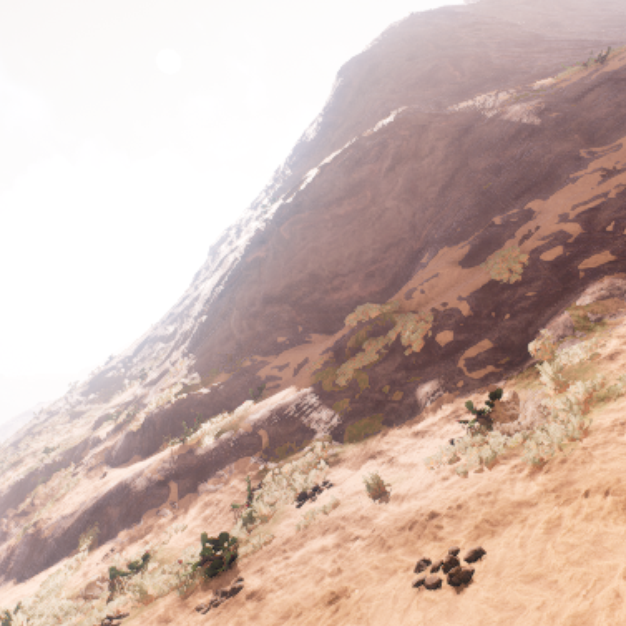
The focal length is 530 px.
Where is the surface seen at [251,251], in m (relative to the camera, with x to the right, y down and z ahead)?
(-2.76, -2.94, 24.83)

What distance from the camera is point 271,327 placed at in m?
20.7

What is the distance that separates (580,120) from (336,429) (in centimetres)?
1203

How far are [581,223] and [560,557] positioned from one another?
8.70 m

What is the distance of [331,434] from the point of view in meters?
12.6

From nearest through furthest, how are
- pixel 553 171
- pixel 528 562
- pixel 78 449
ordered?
pixel 528 562, pixel 553 171, pixel 78 449

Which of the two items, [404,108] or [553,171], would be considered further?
[404,108]

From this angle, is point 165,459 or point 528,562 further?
point 165,459

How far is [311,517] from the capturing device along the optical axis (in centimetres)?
946

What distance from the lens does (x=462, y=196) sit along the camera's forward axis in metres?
18.0

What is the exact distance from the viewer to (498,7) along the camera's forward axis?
4878 centimetres

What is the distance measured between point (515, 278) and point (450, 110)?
44.8ft

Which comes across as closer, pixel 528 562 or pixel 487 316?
pixel 528 562

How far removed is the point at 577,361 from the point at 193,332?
61.3 ft

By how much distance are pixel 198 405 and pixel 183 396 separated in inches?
43.7

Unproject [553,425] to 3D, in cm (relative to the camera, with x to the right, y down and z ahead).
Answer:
(327, 150, 712)

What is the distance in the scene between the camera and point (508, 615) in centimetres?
446

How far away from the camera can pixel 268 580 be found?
8.06 meters

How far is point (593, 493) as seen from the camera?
5335mm

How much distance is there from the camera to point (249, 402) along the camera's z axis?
1618 cm

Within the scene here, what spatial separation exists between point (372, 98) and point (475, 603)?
3356 cm

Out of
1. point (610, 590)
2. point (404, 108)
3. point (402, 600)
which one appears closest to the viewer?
point (610, 590)

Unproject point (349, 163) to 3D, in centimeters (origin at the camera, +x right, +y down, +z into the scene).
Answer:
(169, -679, 2332)
